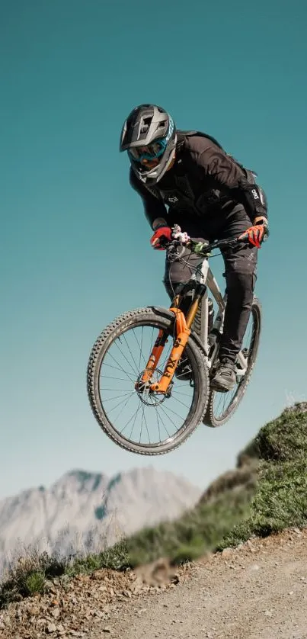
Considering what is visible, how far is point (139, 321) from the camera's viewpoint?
6.90 metres

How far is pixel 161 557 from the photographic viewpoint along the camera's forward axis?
6695 millimetres

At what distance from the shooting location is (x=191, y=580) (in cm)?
628

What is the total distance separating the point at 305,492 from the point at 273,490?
56 centimetres

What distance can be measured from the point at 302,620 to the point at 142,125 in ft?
16.7

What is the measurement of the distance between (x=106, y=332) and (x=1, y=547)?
10.8 ft

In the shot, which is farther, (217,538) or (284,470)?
(284,470)

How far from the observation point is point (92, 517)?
7188 mm

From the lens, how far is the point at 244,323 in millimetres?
7832

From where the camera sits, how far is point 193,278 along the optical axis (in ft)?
24.1

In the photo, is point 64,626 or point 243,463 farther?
point 243,463

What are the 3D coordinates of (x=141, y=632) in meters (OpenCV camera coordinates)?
(-0.12, 2.95, 5.43)

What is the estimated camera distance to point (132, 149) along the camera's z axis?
6.39 meters

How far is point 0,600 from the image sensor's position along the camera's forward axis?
6543mm

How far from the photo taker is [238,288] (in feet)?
25.0

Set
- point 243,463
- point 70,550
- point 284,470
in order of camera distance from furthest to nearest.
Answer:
1. point 243,463
2. point 284,470
3. point 70,550

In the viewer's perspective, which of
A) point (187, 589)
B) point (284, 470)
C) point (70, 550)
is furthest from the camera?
point (284, 470)

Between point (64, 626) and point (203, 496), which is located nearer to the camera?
point (64, 626)

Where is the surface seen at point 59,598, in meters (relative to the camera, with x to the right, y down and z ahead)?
(-1.02, 3.04, 6.28)

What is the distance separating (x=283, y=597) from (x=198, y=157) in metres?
4.78

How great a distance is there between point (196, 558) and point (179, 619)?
119 centimetres

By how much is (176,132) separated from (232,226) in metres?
1.61

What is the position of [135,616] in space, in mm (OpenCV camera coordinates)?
(-176, 2979, 5766)
